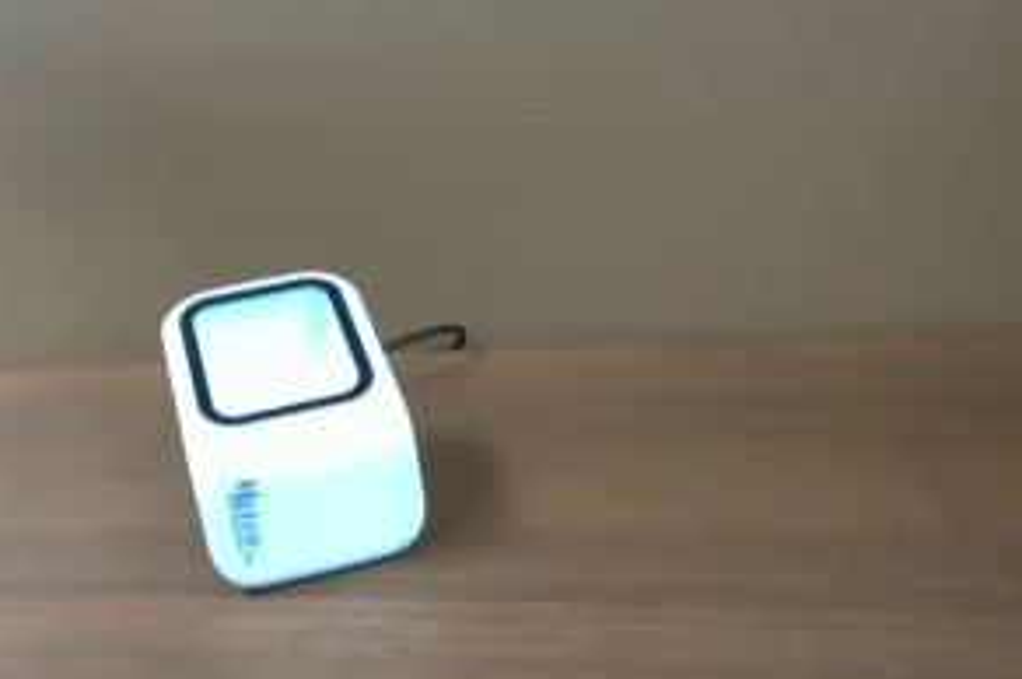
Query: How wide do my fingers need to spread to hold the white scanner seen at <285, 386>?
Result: 8.6 cm.
